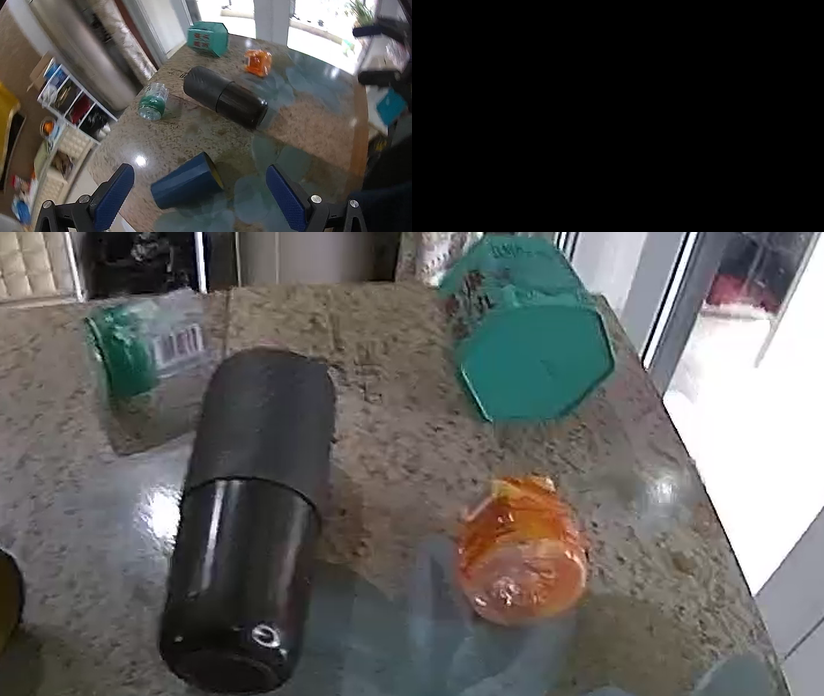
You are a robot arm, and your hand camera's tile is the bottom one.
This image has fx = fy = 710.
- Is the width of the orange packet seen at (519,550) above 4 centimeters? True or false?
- true
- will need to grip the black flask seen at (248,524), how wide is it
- ~6.8 centimeters
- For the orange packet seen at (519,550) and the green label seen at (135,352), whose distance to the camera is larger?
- the green label
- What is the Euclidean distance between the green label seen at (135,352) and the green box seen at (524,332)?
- ~24.3 centimeters
